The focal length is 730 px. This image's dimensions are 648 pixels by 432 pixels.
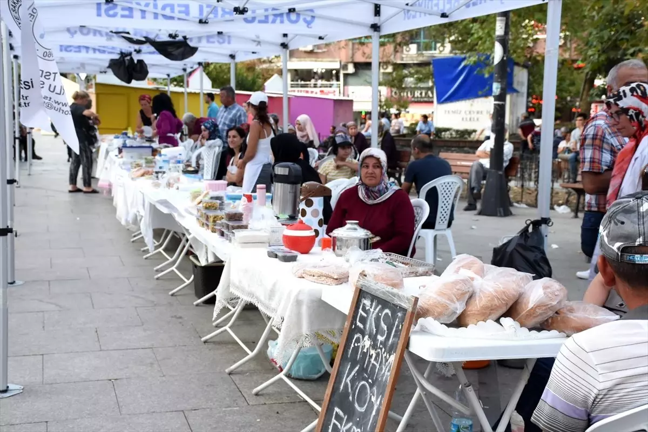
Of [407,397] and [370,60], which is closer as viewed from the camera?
[407,397]

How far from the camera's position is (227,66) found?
4106cm

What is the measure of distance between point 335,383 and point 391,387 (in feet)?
1.40

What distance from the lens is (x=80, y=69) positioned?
66.3 feet

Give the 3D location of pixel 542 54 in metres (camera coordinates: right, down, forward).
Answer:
(5.36, -3.94, 17.77)

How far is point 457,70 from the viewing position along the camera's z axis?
18.8m

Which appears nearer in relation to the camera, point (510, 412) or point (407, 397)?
point (510, 412)

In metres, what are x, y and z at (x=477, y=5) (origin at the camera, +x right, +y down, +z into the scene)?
(1.44, -1.98, 6.82)

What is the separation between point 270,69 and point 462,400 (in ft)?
142

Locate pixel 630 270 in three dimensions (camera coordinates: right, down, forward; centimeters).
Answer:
(76, 13, 179)

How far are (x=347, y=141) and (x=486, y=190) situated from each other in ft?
13.9

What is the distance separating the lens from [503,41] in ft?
36.4

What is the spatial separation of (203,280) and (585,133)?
3318mm

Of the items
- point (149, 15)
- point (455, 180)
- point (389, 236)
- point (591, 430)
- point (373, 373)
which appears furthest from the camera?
point (149, 15)

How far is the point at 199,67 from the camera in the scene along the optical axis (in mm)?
17625

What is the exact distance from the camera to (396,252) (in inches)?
189

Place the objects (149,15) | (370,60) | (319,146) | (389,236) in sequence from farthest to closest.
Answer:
(370,60)
(319,146)
(149,15)
(389,236)

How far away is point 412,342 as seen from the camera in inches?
97.5

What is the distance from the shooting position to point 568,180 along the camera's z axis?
14320mm

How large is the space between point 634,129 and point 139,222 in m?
5.82

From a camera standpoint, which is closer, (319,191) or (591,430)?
(591,430)

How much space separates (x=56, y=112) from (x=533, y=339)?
2.93m

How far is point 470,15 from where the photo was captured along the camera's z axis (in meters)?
6.98
